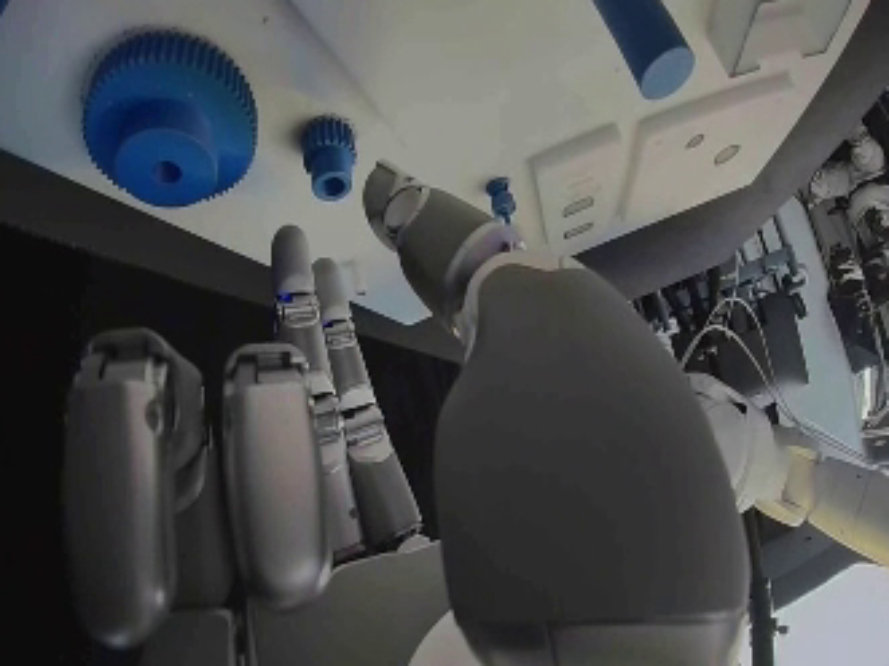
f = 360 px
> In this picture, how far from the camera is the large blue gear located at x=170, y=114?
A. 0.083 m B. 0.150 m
A
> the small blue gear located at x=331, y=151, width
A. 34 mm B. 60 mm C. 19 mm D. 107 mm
C
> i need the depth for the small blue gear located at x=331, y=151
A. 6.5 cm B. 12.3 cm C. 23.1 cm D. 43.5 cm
B
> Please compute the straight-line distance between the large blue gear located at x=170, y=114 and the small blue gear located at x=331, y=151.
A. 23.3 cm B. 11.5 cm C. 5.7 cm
C
